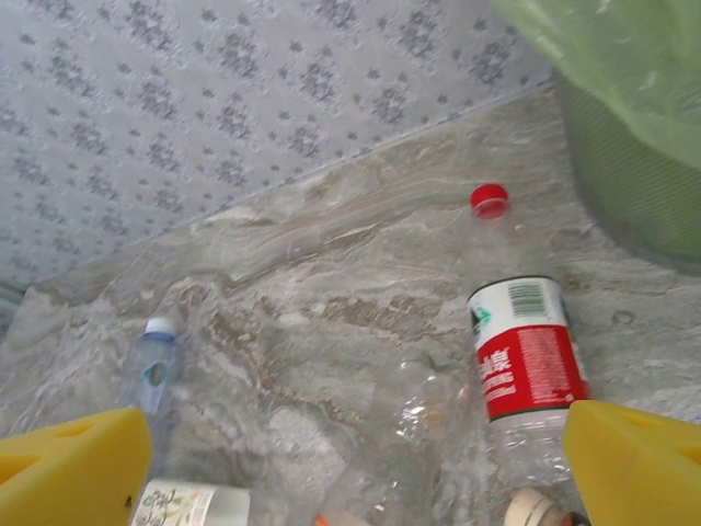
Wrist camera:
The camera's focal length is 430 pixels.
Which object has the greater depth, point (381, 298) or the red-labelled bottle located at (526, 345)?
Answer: Point (381, 298).
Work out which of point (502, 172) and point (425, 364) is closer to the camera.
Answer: Point (425, 364).
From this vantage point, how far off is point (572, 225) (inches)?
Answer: 14.2 in.
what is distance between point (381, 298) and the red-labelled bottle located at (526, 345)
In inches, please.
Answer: 6.4 in.
